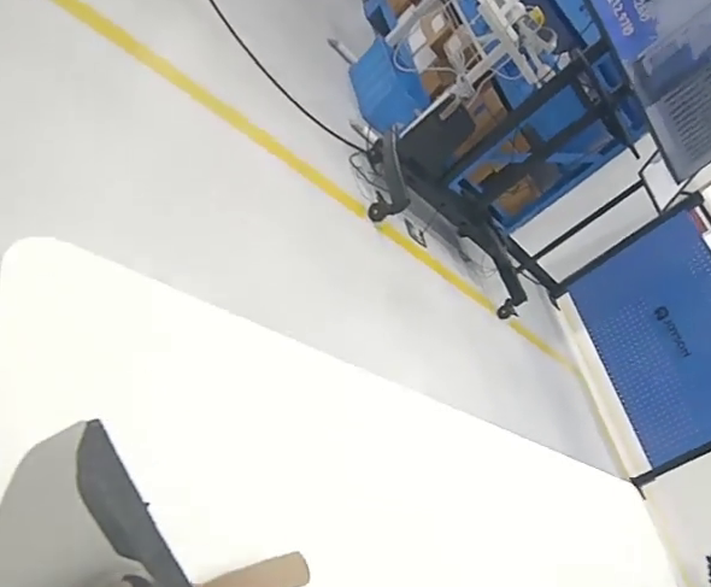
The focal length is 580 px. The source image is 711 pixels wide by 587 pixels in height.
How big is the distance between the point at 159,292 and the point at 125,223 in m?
1.084

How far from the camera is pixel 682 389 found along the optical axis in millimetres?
3261

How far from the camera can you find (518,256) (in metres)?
3.701

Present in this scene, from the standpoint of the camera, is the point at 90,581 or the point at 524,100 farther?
the point at 524,100

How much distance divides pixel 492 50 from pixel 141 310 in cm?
283.5

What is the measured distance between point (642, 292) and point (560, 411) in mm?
1337

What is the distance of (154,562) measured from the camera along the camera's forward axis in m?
0.092

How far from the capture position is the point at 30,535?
0.296ft

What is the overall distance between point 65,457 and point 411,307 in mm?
2133

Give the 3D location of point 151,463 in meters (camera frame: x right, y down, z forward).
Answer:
(-0.098, 0.080, 0.280)

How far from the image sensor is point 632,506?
85.6cm

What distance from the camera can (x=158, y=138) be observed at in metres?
1.674

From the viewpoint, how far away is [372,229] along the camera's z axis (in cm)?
236.9

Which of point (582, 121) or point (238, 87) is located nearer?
point (238, 87)

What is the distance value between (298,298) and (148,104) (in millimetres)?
625

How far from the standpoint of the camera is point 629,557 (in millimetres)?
724

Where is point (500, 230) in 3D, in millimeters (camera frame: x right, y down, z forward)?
(828, -362, 3395)

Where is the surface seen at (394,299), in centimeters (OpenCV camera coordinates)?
(14.1, 2.1, 215.3)

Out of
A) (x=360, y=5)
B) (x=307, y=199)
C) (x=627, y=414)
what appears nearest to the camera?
(x=307, y=199)

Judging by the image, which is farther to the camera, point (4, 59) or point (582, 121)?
point (582, 121)

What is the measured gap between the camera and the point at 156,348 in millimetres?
335

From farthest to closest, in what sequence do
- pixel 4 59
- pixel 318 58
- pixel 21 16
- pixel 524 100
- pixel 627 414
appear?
pixel 627 414
pixel 318 58
pixel 524 100
pixel 21 16
pixel 4 59

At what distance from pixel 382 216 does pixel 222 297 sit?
1.090 m
